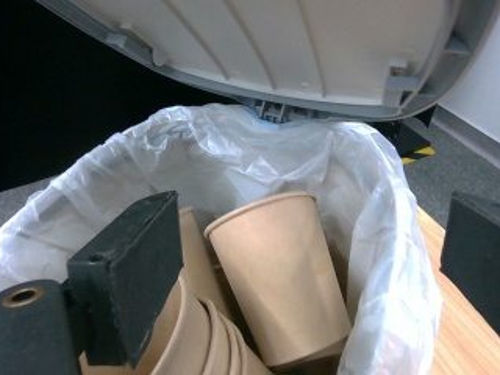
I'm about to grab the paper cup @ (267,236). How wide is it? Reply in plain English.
Approximately 5.6 centimetres.
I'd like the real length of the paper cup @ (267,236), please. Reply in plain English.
It's about 8.1 centimetres long.
